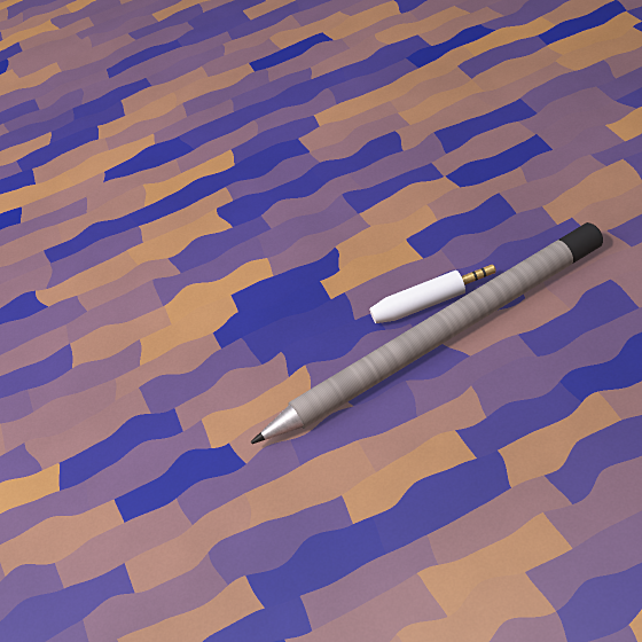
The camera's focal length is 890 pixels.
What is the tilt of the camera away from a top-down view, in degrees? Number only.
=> 43
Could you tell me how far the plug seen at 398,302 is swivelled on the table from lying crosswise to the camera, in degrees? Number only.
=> 19
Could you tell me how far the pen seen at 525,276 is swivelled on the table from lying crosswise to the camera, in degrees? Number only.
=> 31
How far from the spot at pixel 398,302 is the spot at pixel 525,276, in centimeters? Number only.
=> 5
